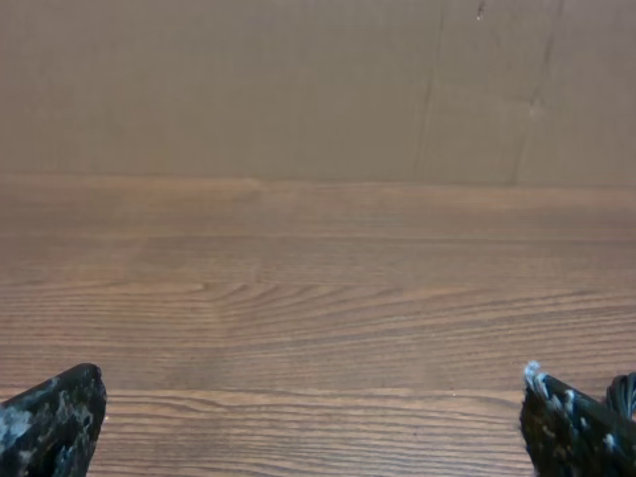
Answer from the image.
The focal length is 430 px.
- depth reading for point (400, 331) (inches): 13.8
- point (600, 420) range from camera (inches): 2.8
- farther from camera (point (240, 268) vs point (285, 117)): point (285, 117)
